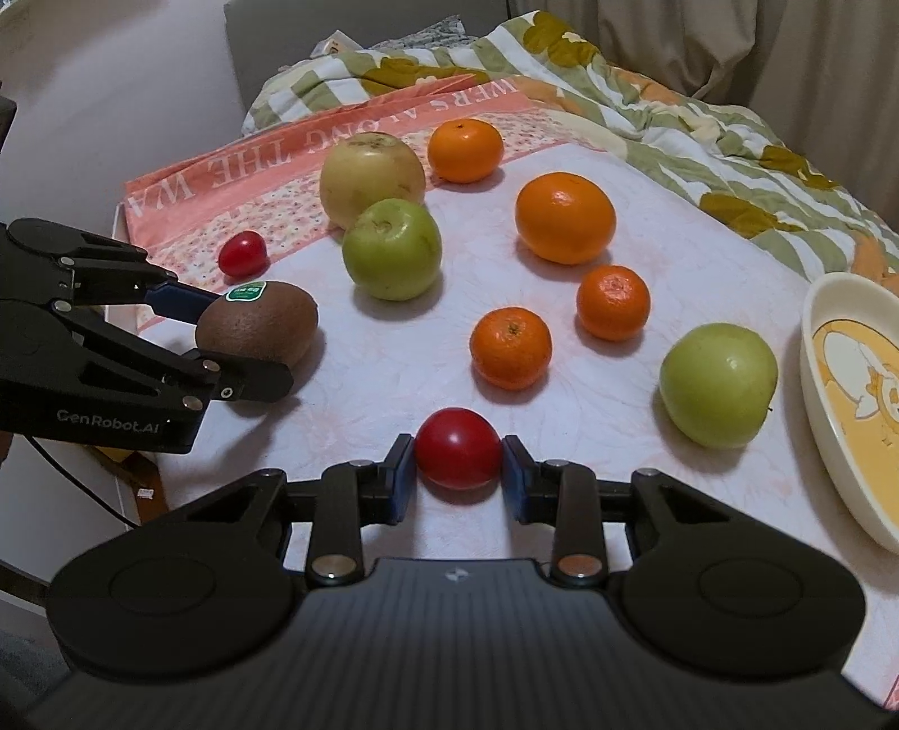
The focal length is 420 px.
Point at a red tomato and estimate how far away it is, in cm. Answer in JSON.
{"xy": [458, 449], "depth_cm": 14.0}
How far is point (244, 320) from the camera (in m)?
0.167
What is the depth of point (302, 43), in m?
1.008
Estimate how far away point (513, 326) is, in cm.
17.5
